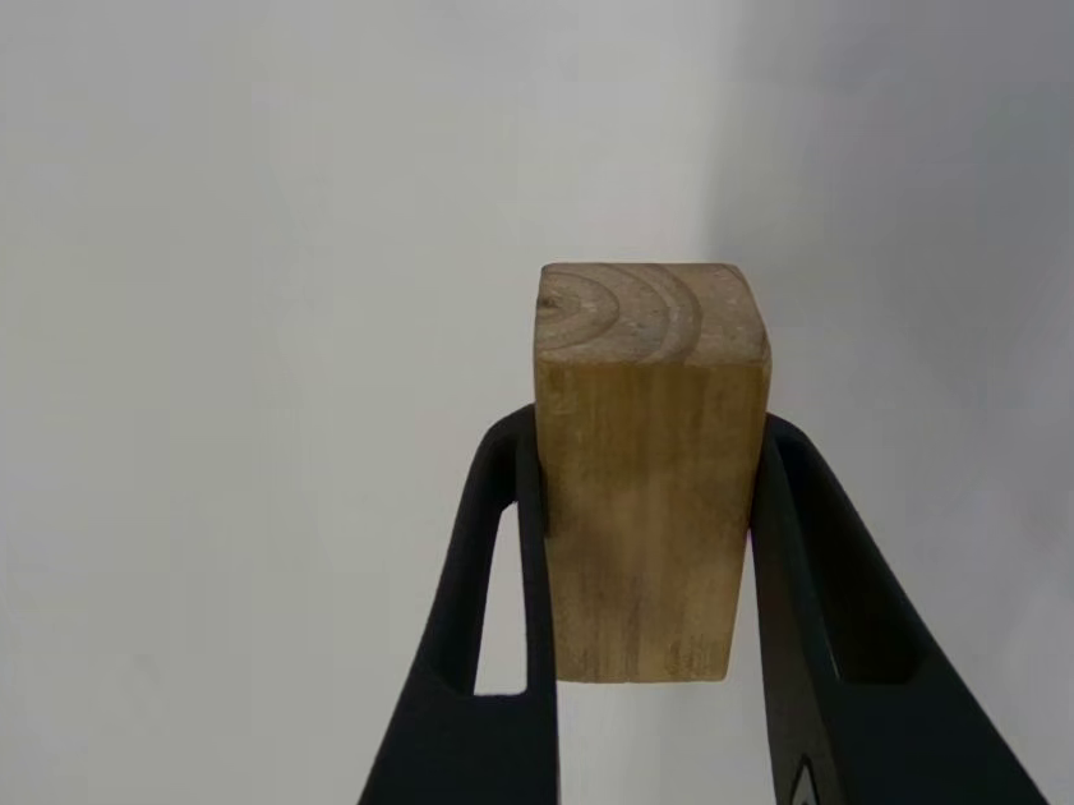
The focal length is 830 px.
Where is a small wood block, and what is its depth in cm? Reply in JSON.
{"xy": [649, 330], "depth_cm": 10.6}
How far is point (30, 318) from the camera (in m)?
0.282
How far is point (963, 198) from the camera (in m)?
0.202
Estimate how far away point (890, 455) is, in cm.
23.5
